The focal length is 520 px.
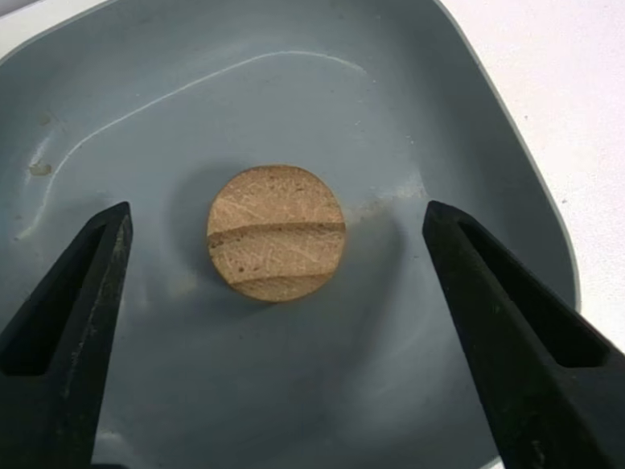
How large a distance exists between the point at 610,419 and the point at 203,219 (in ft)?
0.332

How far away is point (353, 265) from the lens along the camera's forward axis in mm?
146

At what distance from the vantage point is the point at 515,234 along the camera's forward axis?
143mm

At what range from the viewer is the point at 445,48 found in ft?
0.456

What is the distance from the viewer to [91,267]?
95 millimetres

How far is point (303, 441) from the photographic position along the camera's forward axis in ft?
0.454

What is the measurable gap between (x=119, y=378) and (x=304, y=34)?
0.107 m

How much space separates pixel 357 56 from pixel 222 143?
0.044m

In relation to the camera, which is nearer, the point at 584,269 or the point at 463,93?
the point at 463,93

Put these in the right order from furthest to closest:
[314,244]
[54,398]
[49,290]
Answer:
[314,244] > [49,290] > [54,398]

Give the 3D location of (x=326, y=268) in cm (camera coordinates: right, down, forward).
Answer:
(0.3, 0.8, 12.7)

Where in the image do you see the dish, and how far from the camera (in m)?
[236,391], 0.139 m

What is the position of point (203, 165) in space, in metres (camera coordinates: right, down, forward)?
(-0.031, -0.019, 0.142)

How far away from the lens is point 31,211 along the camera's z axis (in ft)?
0.430

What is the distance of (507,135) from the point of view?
0.138 metres

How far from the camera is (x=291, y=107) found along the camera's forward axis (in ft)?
0.482

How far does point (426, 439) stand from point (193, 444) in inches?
2.37
